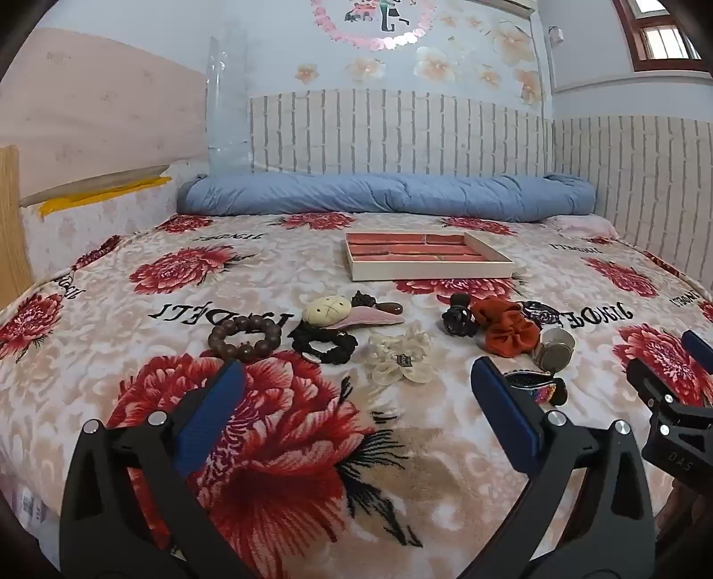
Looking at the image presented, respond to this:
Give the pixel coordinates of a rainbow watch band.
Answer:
(537, 388)

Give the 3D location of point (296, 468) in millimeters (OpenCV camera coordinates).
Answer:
(-42, 130, 159)

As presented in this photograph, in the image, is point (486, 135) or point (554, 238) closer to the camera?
point (554, 238)

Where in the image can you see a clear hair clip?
[403,359]

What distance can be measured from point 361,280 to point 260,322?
0.20 m

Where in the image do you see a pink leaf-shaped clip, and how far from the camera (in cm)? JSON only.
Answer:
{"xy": [374, 317], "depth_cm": 35.3}

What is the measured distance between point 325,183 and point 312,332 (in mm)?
882

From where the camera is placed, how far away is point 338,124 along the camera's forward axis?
1.30 m

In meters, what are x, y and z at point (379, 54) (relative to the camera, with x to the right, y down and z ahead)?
(0.127, -1.259, 1.117)

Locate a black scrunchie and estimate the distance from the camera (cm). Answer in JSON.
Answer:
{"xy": [324, 344], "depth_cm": 31.3}

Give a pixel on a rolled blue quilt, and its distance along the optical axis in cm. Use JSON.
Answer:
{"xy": [388, 196], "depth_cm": 104.4}

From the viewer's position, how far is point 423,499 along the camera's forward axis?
137 mm

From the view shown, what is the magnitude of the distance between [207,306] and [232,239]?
1.283ft

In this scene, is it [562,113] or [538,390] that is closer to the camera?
[538,390]

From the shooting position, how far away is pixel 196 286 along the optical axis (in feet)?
1.47

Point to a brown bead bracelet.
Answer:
[244,340]

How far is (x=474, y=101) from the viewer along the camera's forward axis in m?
1.21

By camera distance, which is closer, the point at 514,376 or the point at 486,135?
the point at 514,376

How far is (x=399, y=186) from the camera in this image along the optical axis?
1.06 meters

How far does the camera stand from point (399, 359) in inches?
10.29

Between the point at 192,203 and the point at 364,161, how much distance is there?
906mm

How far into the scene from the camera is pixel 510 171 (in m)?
1.37

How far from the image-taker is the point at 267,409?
211 millimetres
